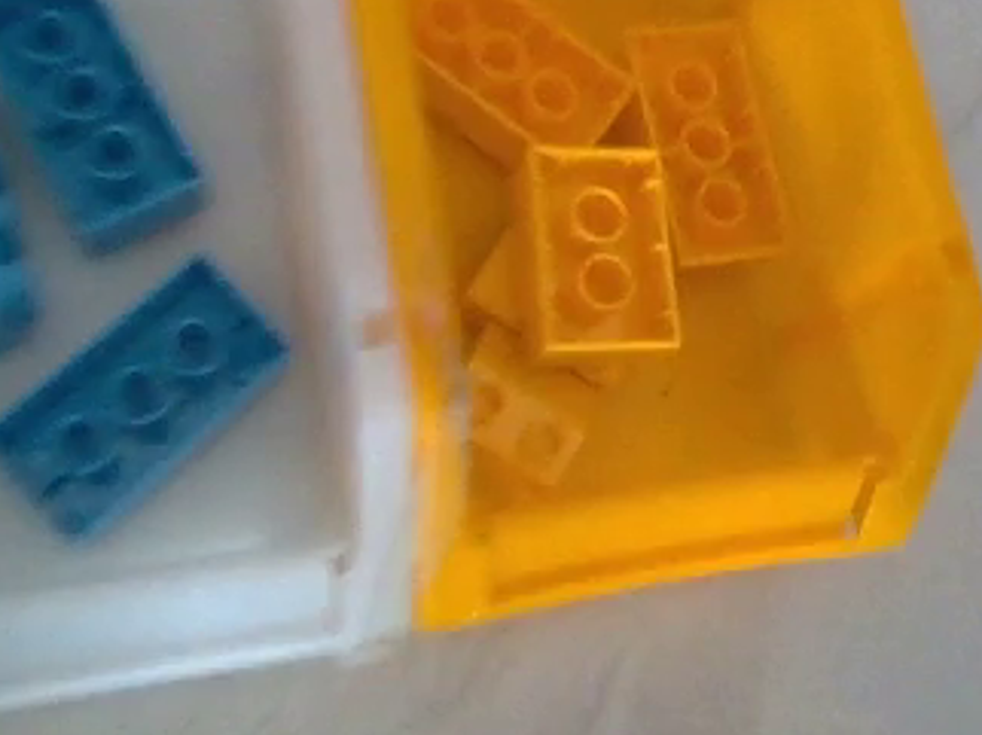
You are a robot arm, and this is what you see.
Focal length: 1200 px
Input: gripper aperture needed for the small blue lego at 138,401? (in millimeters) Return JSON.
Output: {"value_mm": 32}
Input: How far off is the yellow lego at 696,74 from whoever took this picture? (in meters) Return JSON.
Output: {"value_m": 0.313}
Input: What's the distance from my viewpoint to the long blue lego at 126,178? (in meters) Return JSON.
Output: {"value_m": 0.272}
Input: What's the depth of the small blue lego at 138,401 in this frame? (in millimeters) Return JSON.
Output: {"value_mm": 265}
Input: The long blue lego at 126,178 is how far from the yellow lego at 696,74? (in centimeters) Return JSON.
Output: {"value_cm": 14.7}
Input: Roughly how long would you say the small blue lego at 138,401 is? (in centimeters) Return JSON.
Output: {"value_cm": 6.2}
